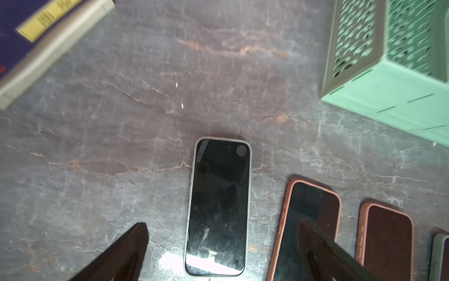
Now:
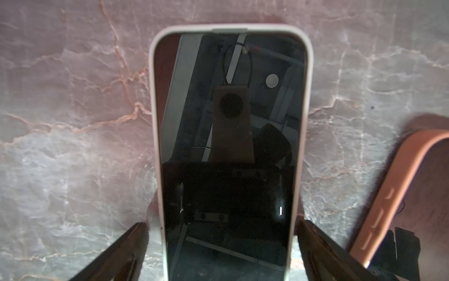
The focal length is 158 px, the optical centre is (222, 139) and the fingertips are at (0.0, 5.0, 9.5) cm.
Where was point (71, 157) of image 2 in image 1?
[143, 184]
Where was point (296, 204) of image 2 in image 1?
[248, 212]
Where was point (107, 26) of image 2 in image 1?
[176, 131]
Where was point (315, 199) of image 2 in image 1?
[258, 210]
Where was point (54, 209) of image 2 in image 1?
[124, 214]
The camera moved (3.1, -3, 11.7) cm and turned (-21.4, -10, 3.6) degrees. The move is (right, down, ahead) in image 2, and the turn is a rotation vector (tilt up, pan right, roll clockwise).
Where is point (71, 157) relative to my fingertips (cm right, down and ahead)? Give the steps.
Same point in image 1: (143, 184)
Lens distortion: small
Without the rotation = (143, 184) rotated by (21.4, 10, -3.6) degrees = (178, 126)
Disparity in x = 178 − 71 = 107 px
Pixels from centre = 178 − 222 = -44 px
Depth = (focal length × move right − pixels from centre × move ahead) / disparity = (158 × 3.1 − (-44) × 11.7) / 107 = (489.8 − (-514.8)) / 107 = 1004.6 / 107 = 9.4 cm
Right of the camera = (x − centre x) × depth / focal length = (71 − 222) × 9.4 / 158 = -9.0 cm
Down from the camera = (y − centre y) × depth / focal length = (157 − 139) × 9.4 / 158 = 1.1 cm
From the fingertips = (right, down, depth) − fingertips = (-9.0, 1.1, 9.4) − (0.0, 5.0, 9.5) = (-9.0, -3.9, -0.1) cm
Between the fingers? no
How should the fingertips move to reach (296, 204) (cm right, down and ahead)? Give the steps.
Same point in image 1: (248, 212)
Lens distortion: small, but non-square pixels can throw off triangulation
Depth by eye ≈ 8.6 cm
Right of the camera ≈ 4.0 cm
Down from the camera ≈ 3.3 cm
From the fingertips = (right, down, depth) − fingertips = (4.0, 3.3, 8.6) − (0.0, 5.0, 9.5) = (4.0, -1.7, -0.9) cm
Between the fingers? no
